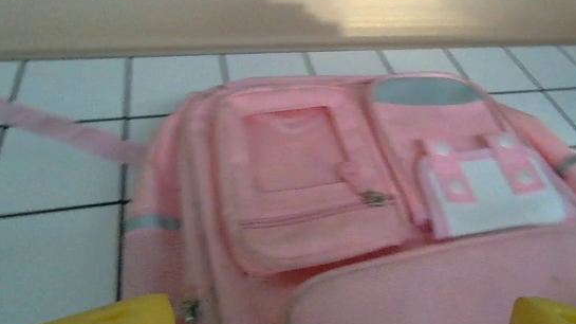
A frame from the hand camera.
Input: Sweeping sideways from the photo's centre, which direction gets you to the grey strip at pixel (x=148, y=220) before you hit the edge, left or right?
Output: Left
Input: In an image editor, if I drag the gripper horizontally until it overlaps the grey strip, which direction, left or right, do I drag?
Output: Left
